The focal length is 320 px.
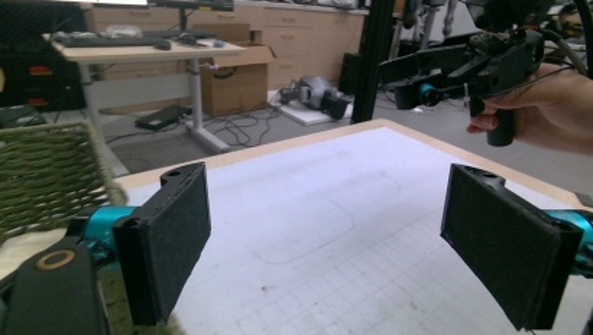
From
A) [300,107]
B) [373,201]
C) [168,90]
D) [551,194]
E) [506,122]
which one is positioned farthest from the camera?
[300,107]

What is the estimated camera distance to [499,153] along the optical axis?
2.399 meters

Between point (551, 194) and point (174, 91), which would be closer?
point (551, 194)

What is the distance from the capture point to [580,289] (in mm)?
341

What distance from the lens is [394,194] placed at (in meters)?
0.482

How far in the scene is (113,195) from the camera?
22.3 cm

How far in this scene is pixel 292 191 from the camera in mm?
467

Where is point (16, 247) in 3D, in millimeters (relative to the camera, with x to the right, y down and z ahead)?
(-254, 73, 283)

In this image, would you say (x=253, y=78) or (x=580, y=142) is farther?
(x=253, y=78)

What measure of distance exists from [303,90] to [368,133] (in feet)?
6.749

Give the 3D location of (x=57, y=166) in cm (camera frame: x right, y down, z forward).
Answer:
(-25.6, -0.1, 33.2)

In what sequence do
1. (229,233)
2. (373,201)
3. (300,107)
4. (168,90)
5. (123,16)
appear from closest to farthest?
1. (229,233)
2. (373,201)
3. (168,90)
4. (123,16)
5. (300,107)

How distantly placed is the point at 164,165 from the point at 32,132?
1562 mm

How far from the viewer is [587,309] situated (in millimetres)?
318

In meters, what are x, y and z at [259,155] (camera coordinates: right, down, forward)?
(-0.069, -0.023, 0.586)

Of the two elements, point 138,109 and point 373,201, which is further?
point 138,109

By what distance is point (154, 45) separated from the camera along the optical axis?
1.466m

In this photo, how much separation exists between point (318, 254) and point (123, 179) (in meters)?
0.335

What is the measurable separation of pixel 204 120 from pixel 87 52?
3.988ft

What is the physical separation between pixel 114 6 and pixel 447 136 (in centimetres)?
248.7

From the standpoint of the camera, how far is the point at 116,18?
81.15 inches

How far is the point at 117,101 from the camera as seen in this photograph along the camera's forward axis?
5.651ft

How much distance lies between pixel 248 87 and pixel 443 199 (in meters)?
2.280
